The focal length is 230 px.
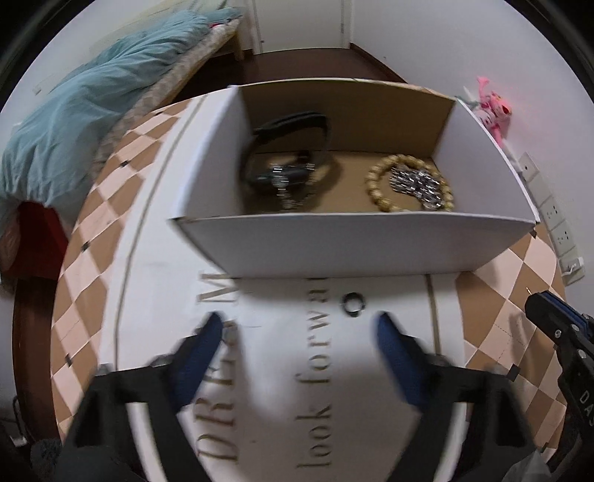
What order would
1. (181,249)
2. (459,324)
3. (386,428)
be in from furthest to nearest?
(181,249) → (459,324) → (386,428)

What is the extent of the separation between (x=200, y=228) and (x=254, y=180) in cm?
6.7

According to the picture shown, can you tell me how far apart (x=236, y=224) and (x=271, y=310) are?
0.069 metres

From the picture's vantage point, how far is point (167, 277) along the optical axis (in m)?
0.145

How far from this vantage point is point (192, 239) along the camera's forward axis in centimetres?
9.2

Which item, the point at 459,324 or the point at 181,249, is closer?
the point at 459,324

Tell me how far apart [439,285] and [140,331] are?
211 mm

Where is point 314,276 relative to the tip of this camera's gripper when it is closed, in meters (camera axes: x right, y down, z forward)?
(0.010, -0.021, 0.004)

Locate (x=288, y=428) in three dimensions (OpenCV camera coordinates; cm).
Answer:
(-0.5, 10.0, 10.1)

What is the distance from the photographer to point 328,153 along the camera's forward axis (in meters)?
0.184

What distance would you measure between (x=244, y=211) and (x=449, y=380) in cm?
15.6

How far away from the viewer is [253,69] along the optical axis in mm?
1340

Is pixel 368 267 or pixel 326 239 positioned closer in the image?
pixel 326 239

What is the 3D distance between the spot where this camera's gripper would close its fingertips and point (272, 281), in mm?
24

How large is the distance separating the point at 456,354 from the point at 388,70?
177.6 cm

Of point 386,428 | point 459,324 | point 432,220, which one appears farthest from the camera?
point 459,324

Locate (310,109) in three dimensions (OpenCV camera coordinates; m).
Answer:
(0.009, -0.108, 0.148)

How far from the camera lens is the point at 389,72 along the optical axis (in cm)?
112.8

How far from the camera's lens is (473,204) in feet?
0.427

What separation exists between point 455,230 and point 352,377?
0.308 feet

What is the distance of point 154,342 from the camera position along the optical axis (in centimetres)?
12.4

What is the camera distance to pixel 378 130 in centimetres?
16.2

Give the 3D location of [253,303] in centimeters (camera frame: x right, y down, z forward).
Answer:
(-2.7, 3.1, 13.5)

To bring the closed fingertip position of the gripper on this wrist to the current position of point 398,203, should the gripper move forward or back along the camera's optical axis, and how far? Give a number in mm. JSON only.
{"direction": "forward", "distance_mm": 28}

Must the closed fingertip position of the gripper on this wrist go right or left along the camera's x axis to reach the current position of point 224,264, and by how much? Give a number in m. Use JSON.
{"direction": "left", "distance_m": 0.040}

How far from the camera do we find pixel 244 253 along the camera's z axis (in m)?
0.104

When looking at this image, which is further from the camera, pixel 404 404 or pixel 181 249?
pixel 181 249
